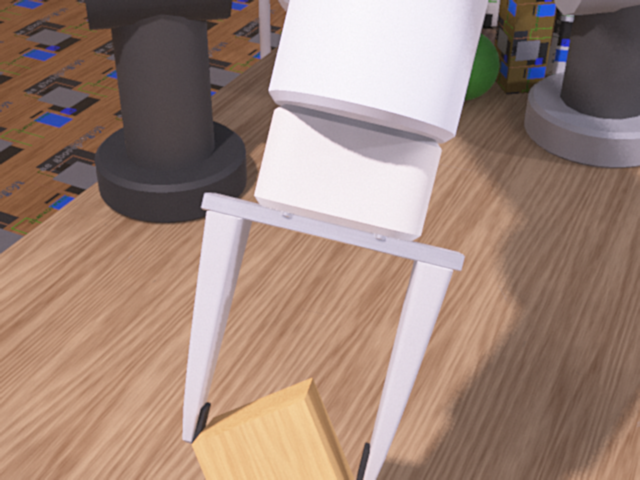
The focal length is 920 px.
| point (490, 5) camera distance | 103.0 centimetres |
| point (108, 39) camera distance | 295.8 centimetres |
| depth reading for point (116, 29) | 66.8 centimetres |
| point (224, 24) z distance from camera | 306.9 centimetres |
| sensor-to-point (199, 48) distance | 68.3 centimetres |
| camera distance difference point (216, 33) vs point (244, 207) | 267.8 centimetres |
